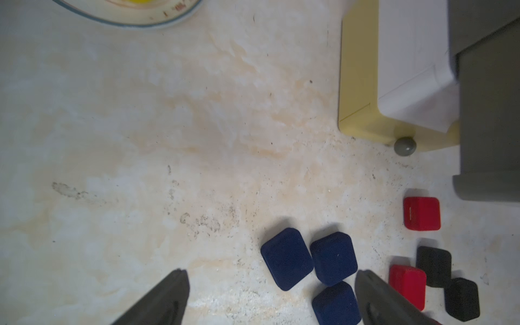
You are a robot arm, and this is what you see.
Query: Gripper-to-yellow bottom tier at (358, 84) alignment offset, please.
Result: right by 129mm, up by 76mm
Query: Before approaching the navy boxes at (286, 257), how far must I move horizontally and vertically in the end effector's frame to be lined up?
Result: right by 25mm, down by 102mm
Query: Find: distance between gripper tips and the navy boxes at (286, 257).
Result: 141mm
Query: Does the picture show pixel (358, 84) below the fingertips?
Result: no
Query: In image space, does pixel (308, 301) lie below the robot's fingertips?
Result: yes
